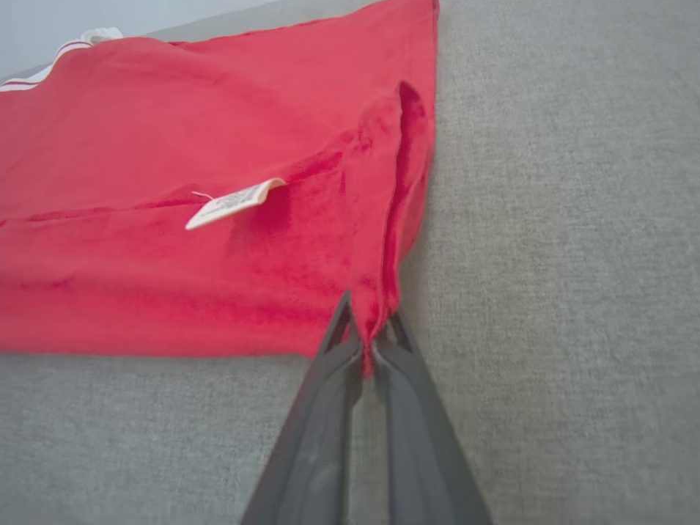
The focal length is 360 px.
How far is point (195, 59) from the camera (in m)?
0.23
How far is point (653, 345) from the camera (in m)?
0.11
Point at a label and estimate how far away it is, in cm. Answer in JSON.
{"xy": [234, 203], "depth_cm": 14.8}
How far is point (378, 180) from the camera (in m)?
0.15
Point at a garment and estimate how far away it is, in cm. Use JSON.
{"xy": [131, 216], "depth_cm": 17.4}
